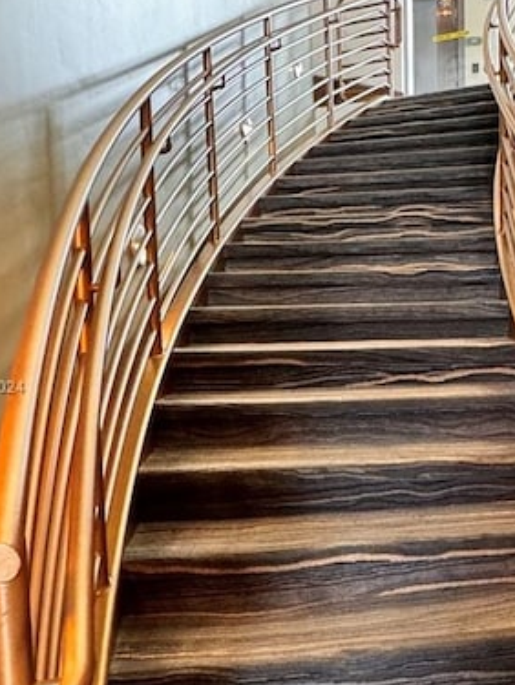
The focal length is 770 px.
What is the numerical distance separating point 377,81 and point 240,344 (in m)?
4.86

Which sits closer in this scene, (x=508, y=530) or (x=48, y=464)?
(x=48, y=464)

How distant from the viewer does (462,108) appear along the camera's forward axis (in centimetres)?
476

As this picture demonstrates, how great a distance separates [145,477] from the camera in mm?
2081

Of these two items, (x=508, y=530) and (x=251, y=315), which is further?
(x=251, y=315)

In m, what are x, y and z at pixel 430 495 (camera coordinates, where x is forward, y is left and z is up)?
(2.04, -0.48, -0.42)

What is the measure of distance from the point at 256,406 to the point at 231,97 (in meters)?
2.72

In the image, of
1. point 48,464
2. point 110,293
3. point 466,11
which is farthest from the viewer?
point 466,11

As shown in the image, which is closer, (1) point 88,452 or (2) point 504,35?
(1) point 88,452

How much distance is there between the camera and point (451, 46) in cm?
932

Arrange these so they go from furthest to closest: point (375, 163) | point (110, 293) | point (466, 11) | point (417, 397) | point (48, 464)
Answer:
point (466, 11) > point (375, 163) > point (417, 397) > point (110, 293) > point (48, 464)

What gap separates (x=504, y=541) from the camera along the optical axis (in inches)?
72.0

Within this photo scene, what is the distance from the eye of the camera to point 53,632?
1237 millimetres

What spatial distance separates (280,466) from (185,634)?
0.51m

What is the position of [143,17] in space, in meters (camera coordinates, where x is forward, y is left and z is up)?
(3.39, 0.45, 1.33)

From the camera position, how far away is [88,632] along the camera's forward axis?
39.2 inches

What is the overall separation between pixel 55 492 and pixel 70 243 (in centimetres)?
60

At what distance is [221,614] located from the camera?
1.77 m

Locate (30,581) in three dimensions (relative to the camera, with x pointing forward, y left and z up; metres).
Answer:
(0.98, 0.27, -0.30)

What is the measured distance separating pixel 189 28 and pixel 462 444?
2691 mm

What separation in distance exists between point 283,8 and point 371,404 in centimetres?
280

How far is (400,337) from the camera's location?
2824 mm

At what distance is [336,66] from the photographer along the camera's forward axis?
6081 mm
